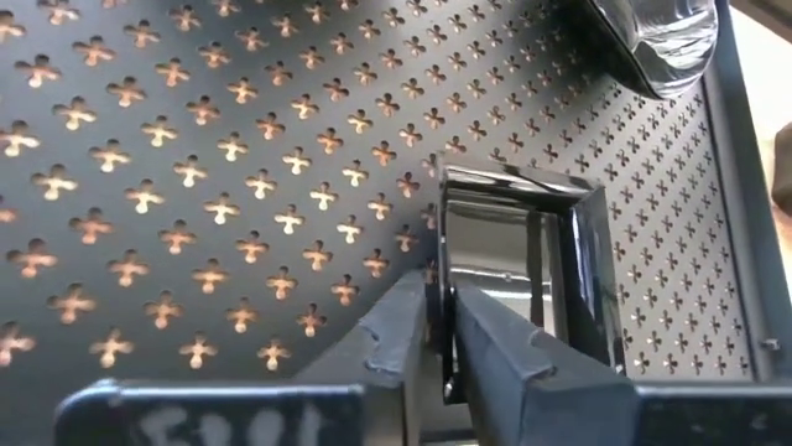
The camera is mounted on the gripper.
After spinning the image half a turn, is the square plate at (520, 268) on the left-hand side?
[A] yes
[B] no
A
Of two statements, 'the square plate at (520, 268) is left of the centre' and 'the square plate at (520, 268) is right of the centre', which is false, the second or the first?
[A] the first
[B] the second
A
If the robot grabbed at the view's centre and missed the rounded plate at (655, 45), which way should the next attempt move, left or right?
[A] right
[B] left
A
